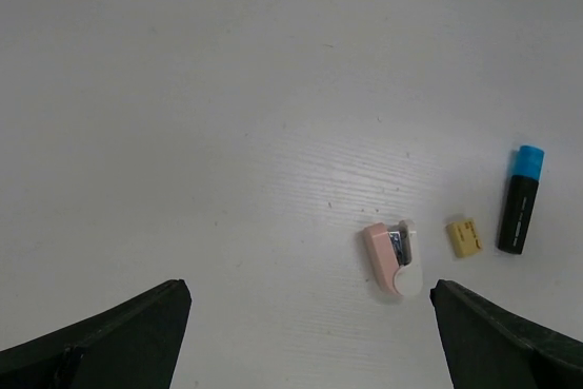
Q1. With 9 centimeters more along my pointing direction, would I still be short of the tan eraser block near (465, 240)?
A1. yes

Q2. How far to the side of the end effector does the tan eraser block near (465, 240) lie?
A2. right: 5.2 inches

